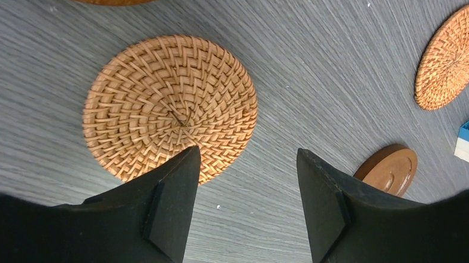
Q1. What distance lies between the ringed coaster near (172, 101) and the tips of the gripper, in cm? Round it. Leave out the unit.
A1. 5

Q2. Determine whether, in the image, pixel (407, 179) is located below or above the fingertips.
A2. below

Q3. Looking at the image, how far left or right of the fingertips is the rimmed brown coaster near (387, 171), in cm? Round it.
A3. 16 right

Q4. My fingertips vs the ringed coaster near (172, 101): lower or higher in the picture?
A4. lower

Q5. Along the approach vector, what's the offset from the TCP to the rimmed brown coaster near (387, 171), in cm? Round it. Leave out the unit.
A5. 6

